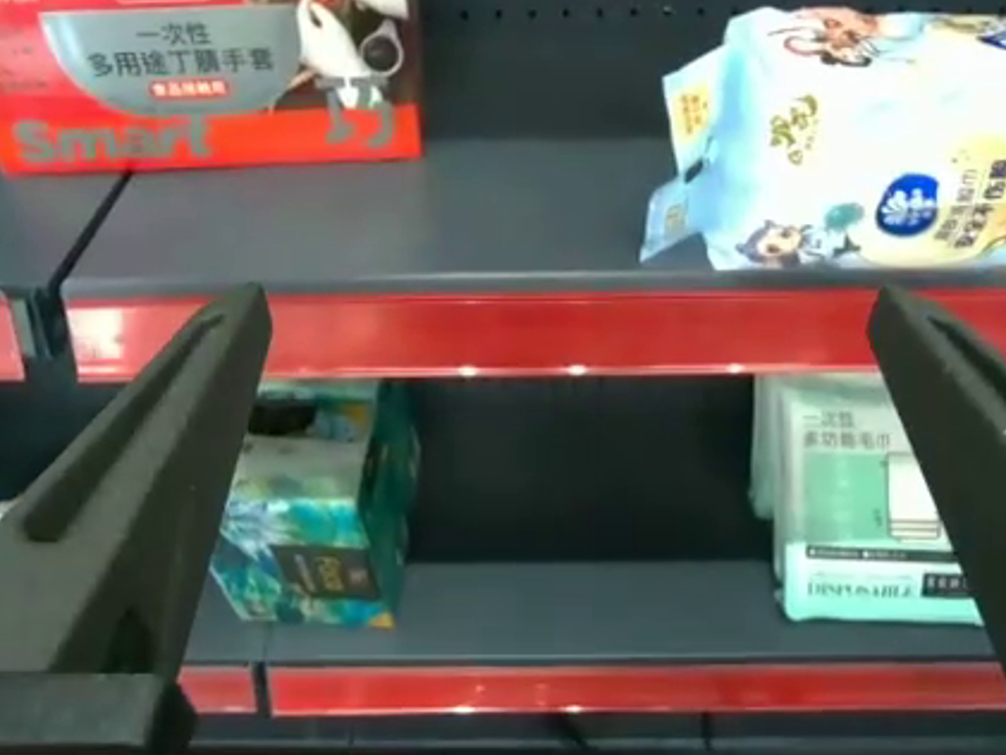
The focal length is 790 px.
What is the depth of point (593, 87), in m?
0.498
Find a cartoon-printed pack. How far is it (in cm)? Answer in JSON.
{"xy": [949, 139], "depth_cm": 30.7}
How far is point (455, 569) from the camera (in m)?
0.688
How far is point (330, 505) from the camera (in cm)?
52.2
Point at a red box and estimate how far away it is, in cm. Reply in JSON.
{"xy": [158, 32], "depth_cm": 38.2}
